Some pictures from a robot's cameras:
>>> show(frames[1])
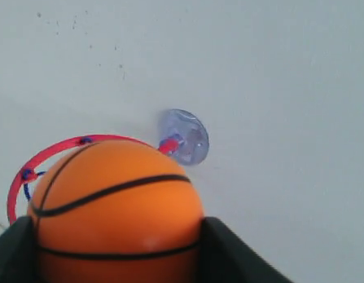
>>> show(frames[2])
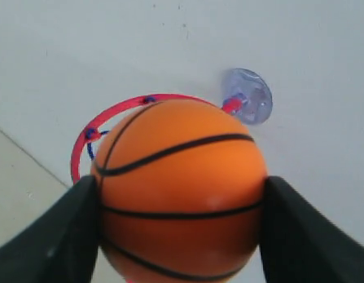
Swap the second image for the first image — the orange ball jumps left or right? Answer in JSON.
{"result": "left"}
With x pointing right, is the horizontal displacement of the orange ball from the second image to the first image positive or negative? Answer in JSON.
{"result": "negative"}
